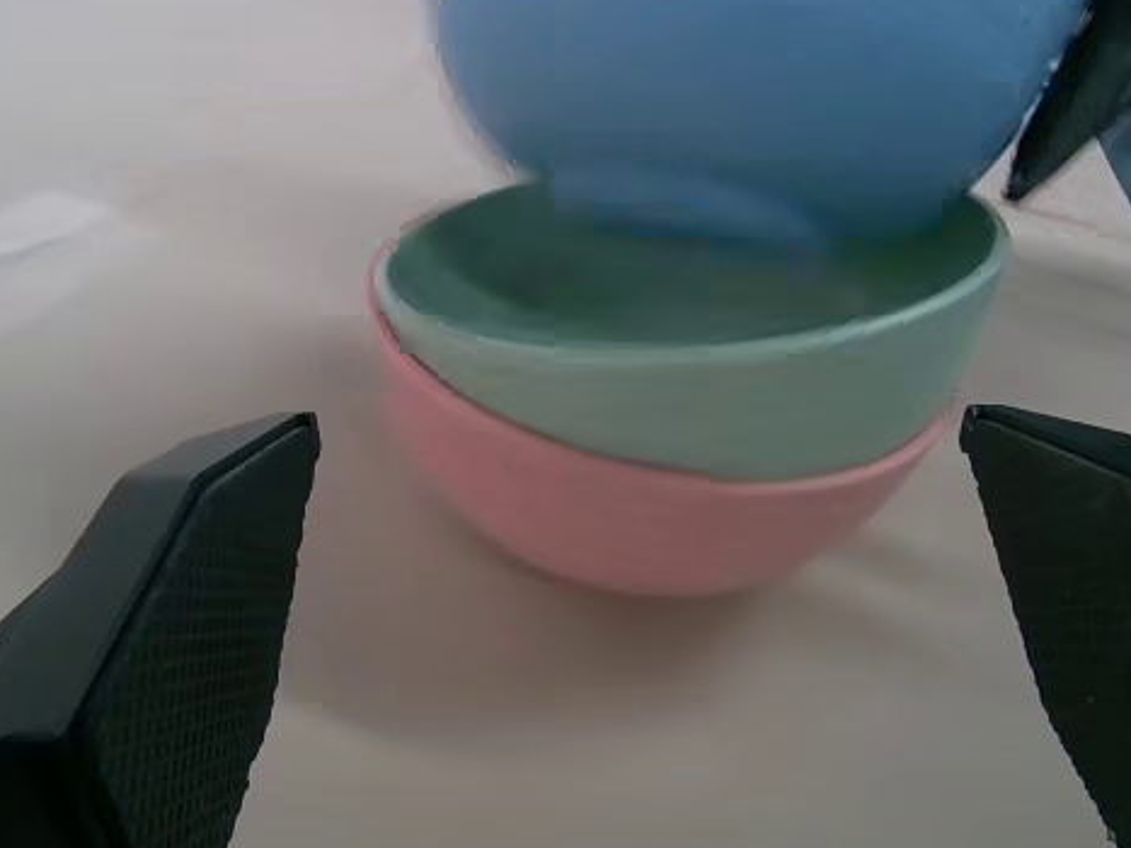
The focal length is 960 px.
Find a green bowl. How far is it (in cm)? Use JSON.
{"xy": [691, 354], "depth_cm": 14.5}
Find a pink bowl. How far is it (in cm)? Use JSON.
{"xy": [616, 524], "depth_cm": 16.4}
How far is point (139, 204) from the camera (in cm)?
37.1
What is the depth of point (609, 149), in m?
0.20
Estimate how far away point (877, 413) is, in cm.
15.9
